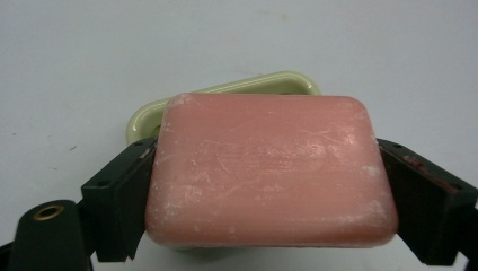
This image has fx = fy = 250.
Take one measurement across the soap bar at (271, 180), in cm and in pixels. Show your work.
Real span ≈ 4.8 cm
Opposite edges: (271, 95), (271, 245)
Span in pixels = 245 - 95 = 150 px
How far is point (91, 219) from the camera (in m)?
0.063
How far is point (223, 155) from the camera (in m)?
0.075
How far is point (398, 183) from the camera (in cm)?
7.5
